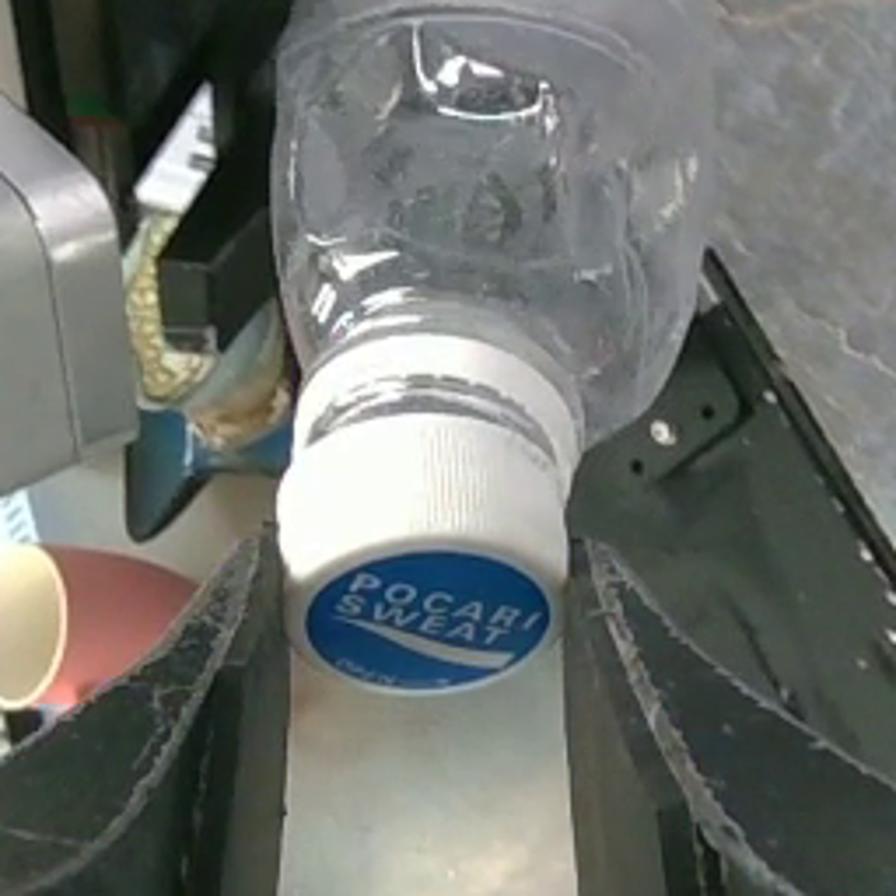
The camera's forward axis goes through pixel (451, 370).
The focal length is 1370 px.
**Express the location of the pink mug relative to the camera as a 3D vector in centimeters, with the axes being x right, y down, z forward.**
(-19.1, 12.0, 67.2)

